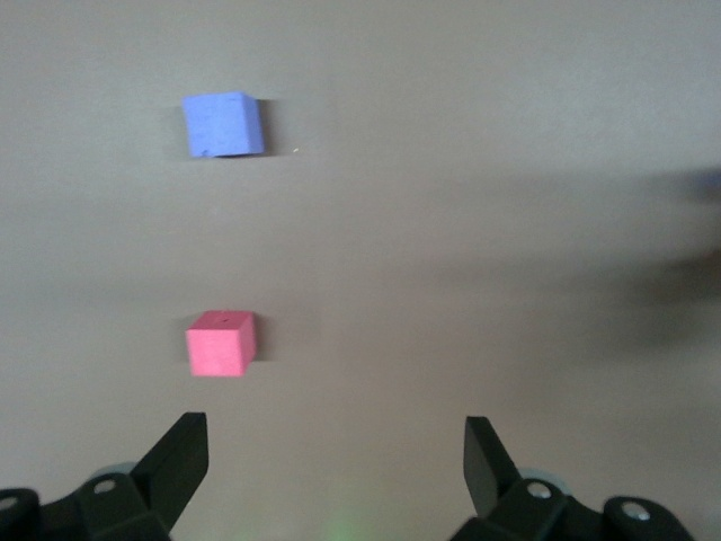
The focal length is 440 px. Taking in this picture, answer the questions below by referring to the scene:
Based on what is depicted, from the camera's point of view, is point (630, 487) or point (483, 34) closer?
point (483, 34)

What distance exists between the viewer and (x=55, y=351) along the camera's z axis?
0.574 metres

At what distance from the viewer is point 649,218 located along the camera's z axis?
0.507 metres

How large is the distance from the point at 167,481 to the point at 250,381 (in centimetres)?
47.6

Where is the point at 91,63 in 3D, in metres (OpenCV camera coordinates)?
(-0.299, -0.232, 0.474)

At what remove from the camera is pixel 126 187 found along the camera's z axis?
1.679ft

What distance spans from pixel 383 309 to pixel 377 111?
23.3 centimetres

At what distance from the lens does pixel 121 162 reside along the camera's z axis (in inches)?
19.83

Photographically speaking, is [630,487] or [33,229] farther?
[630,487]

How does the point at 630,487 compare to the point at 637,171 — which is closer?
the point at 637,171

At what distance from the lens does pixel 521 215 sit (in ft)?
1.674

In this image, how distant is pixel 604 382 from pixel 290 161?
1.597 feet

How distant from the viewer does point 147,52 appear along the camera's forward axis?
1.543 feet

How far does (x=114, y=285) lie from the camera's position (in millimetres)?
546

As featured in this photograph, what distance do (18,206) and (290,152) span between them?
1.107 ft

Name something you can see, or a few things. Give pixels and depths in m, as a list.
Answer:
- purple-blue cube [223,125]: 0.435 m
- red-pink cube [222,344]: 0.501 m
- table [507,225]: 0.514 m

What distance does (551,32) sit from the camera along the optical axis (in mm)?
456

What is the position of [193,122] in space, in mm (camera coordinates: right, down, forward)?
(-170, -153, 433)
